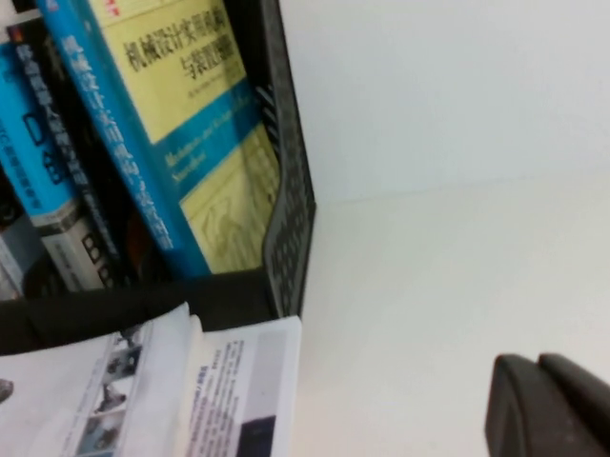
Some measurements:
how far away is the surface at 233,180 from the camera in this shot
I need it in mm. Roughly 478 millimetres.
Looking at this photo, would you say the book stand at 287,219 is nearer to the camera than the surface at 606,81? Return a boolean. True
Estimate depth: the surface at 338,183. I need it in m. 0.627 metres or so.
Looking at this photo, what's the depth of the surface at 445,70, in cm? 55.6 centimetres.
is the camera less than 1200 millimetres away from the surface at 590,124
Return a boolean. True
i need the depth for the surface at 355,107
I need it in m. Roughly 0.582 metres from the viewpoint.
